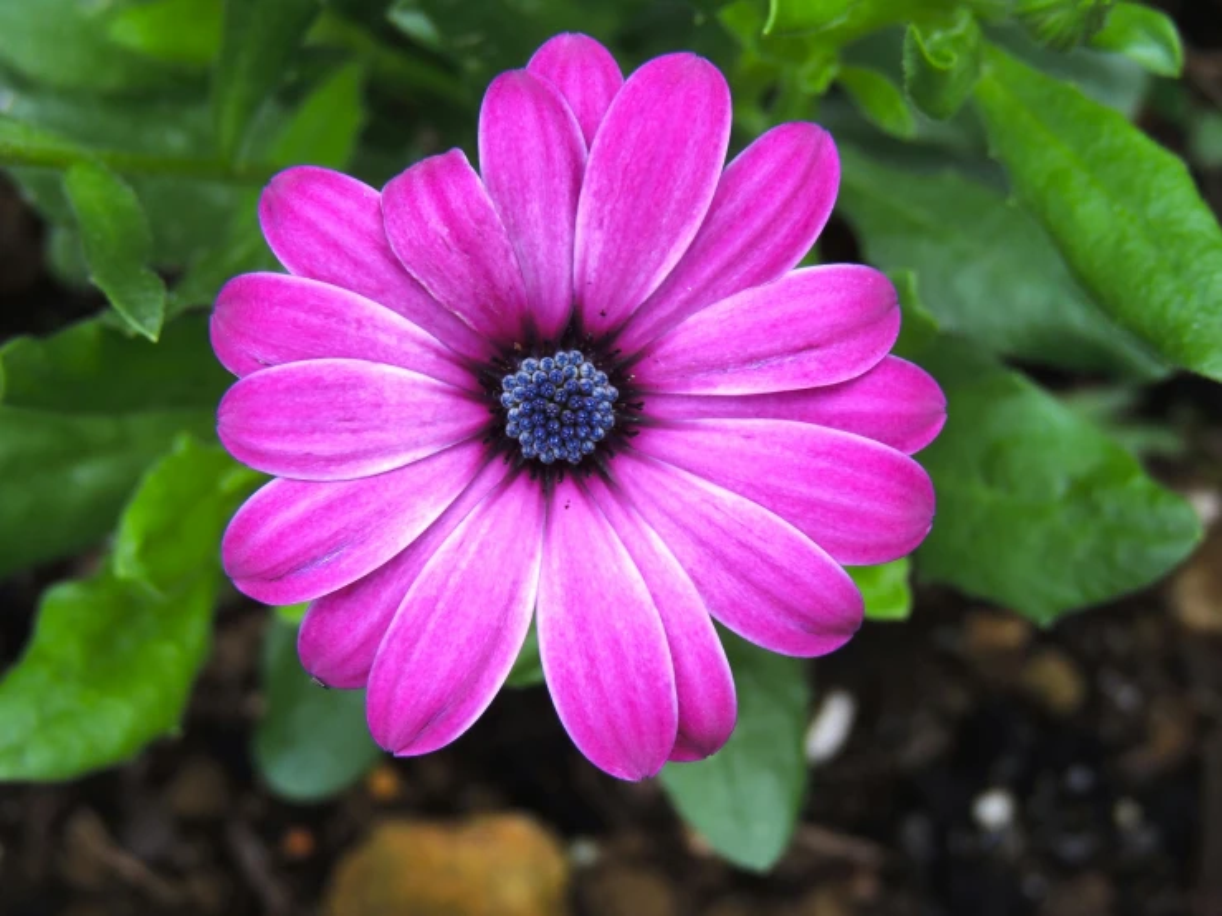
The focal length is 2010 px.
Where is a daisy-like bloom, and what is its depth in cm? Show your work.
Pixel: (569, 412)
Edge pixels: (225, 558), (887, 286)
Apparent size = √((887 − 225)² + (558 − 286)²) = 716 px
Physical size ≈ 5.9 cm
Distance from the camera = focal length × physical size / apparent size = 2010 × 5.9 / 716 = 16.6 cm
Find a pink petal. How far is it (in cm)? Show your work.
Pixel: (837, 405)
Edge pixels: (645, 409), (943, 405)
Apparent size = √((943 − 645)² + (409 − 405)²) = 298 px
Physical size ≈ 2.5 cm
Distance from the camera = focal length × physical size / apparent size = 2010 × 2.5 / 298 = 16.9 cm
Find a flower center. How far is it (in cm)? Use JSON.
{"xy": [558, 407], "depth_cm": 17.5}
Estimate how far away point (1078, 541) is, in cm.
20.6
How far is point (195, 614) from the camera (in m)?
0.22
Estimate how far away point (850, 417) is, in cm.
16.7
